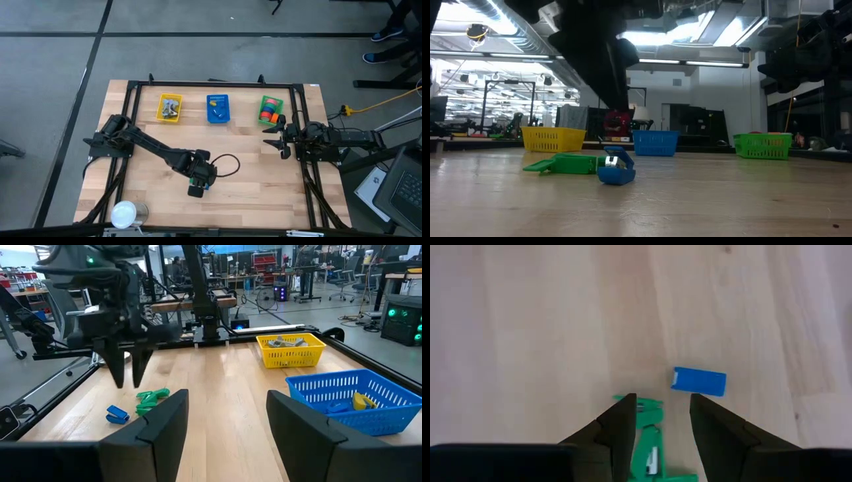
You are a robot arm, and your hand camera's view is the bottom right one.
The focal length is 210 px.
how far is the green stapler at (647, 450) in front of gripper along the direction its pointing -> approximately 3.6 centimetres
